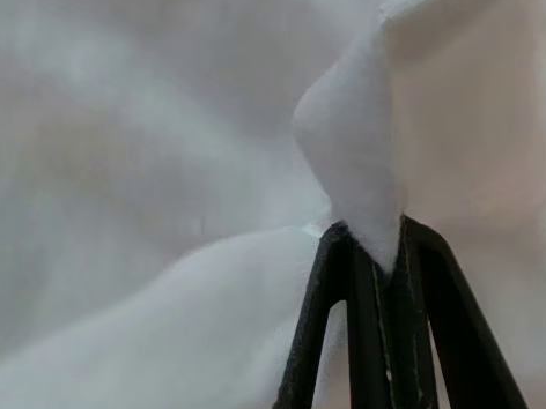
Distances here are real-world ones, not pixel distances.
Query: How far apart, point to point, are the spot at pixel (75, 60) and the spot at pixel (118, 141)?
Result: 1.5 cm
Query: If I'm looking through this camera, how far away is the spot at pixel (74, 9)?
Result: 12.5 cm
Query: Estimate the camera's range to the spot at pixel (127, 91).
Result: 12.4 cm
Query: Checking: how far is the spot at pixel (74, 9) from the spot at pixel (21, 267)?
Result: 4.3 cm
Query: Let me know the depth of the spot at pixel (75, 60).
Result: 12.6 cm
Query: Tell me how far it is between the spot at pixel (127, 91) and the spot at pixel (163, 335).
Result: 4.0 cm
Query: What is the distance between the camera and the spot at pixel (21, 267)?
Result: 12.5 cm
